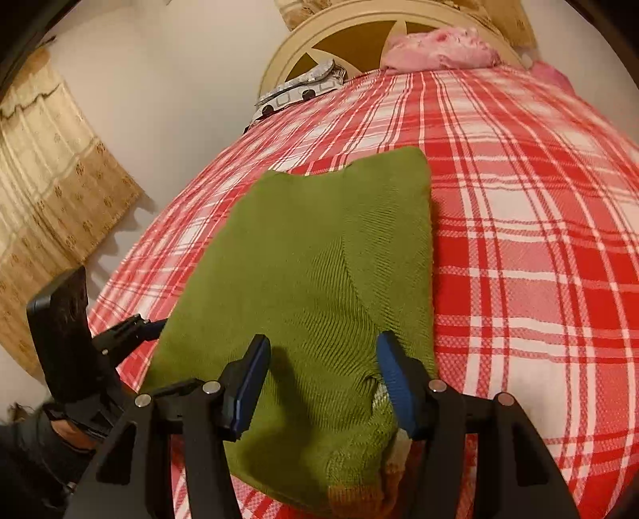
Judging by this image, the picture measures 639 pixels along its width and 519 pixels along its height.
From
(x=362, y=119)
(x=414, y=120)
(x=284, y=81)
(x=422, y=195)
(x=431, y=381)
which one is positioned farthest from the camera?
(x=284, y=81)

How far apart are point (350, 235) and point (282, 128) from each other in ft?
2.466

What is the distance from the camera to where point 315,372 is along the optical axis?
0.123m

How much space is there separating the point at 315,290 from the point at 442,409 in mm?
104

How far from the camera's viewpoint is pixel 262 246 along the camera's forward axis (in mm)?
198

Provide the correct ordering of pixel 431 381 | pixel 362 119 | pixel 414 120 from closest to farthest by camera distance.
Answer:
1. pixel 431 381
2. pixel 414 120
3. pixel 362 119

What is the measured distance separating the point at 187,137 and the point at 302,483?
7.285ft

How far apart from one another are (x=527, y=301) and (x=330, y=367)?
5.05 inches

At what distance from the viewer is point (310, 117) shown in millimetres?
683

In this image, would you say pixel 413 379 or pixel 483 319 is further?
pixel 483 319

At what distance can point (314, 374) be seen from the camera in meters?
0.123

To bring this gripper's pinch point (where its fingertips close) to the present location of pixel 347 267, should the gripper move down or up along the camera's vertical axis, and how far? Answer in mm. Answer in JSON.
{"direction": "up", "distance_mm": 41}

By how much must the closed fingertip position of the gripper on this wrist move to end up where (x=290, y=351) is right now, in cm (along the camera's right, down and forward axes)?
(-1.9, 0.7, 0.5)

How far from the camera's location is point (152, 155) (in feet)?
4.425

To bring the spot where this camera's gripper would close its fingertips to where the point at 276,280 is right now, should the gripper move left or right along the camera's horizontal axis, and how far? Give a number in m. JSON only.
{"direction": "left", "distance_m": 0.032}

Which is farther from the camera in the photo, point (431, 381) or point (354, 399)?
point (354, 399)

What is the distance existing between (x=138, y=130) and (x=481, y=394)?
2141mm

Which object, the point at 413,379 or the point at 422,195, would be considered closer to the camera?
the point at 413,379

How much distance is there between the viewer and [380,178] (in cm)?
18.3

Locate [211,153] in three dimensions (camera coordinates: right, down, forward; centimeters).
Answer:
(-96.4, -106.5, 180.1)

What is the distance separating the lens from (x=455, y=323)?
0.130 metres

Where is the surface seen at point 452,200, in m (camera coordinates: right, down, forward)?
(0.119, -0.068, 0.195)

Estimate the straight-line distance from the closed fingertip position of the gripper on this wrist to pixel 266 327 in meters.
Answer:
0.042

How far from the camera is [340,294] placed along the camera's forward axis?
143 millimetres

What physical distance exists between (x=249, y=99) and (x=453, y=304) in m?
2.044

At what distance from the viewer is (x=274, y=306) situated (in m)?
0.157

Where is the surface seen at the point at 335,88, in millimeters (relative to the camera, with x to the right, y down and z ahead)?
(72, -986, 1022)
